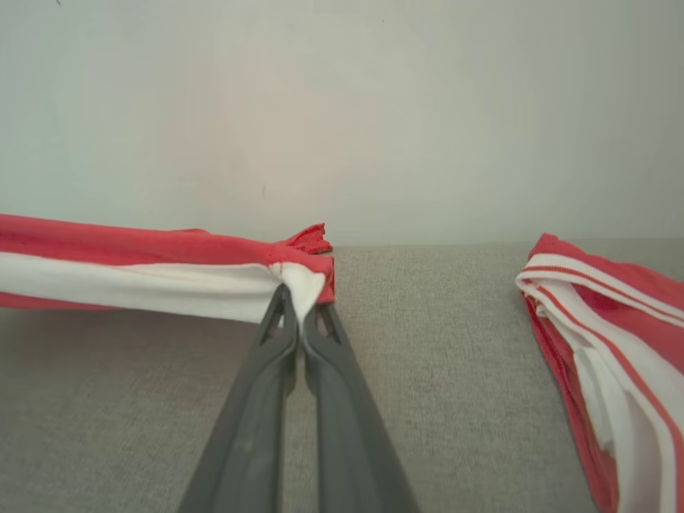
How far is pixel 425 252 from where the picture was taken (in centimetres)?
29.8

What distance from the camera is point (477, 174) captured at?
1.343 feet

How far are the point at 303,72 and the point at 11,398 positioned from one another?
0.38m

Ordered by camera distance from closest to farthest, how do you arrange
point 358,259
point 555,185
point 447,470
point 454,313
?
point 447,470, point 454,313, point 358,259, point 555,185

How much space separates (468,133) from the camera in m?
0.39

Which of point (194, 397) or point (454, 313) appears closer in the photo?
point (194, 397)

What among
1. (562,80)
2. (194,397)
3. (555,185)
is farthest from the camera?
(555,185)

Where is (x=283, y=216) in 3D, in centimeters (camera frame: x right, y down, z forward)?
(-8.0, -5.4, 46.9)

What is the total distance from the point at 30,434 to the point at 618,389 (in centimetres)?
28.4

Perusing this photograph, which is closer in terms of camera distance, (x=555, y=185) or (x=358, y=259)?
(x=358, y=259)

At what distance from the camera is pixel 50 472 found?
14.6cm

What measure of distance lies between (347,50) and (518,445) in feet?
1.21

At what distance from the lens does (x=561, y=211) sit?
1.370 feet

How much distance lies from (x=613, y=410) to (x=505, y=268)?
14.0cm

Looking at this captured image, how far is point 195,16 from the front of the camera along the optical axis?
0.36 m

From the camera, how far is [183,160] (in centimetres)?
44.7

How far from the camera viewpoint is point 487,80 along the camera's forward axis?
0.36 metres

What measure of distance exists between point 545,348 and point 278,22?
1.231ft

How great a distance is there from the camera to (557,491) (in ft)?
0.43

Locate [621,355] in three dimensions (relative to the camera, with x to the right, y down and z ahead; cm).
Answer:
(12.0, 4.3, 15.2)

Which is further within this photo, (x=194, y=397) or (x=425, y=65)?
(x=425, y=65)

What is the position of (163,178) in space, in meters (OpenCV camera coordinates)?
(-0.244, -0.107, 0.463)

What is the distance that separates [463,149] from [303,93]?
0.610 ft
